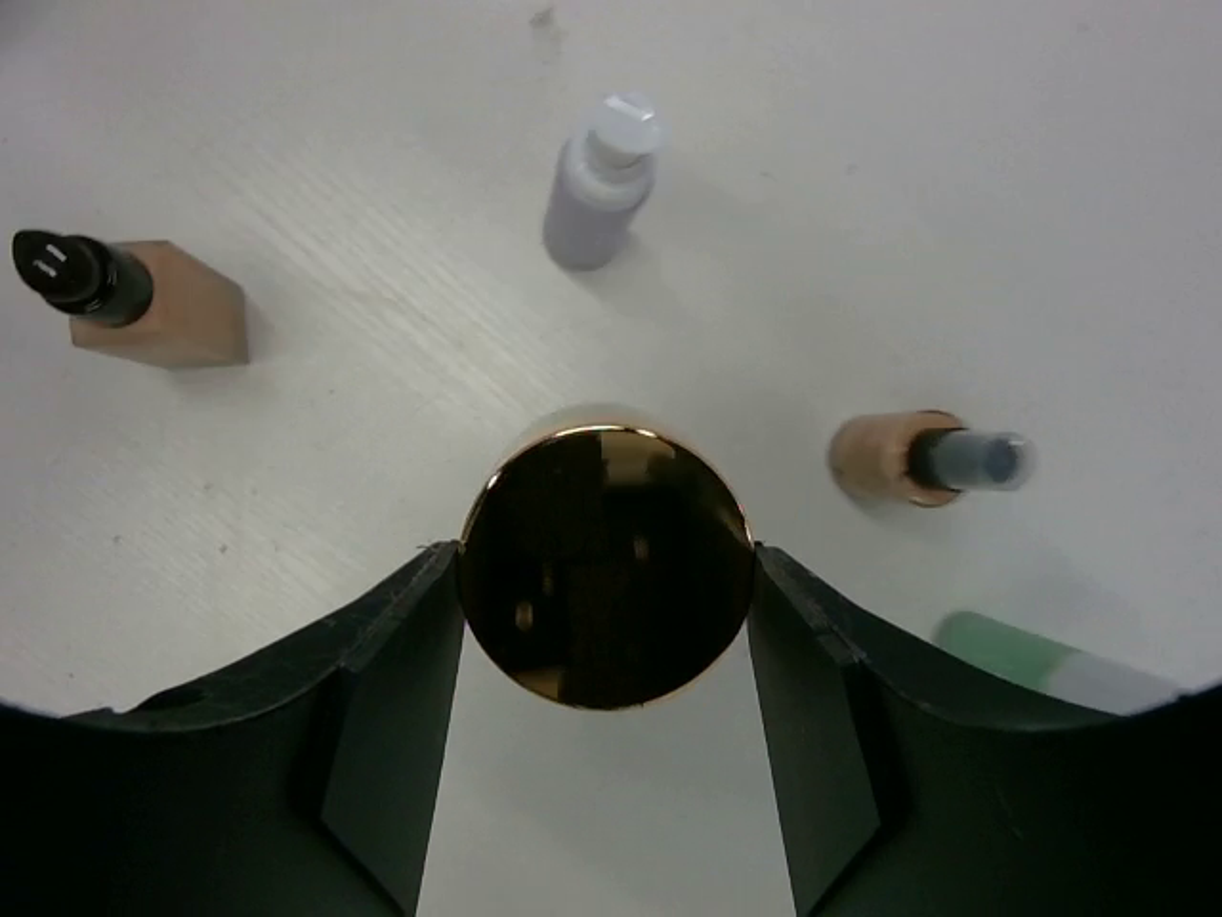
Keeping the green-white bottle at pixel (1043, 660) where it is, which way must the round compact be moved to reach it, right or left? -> right
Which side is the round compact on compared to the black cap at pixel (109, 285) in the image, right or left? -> right
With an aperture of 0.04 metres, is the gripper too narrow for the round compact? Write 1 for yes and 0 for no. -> 1
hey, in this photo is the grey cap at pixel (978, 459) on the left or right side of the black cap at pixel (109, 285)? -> right
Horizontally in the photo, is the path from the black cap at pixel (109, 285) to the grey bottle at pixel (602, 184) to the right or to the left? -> right
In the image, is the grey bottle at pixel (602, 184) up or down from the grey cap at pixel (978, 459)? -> up
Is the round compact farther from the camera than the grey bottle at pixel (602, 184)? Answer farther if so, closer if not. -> closer
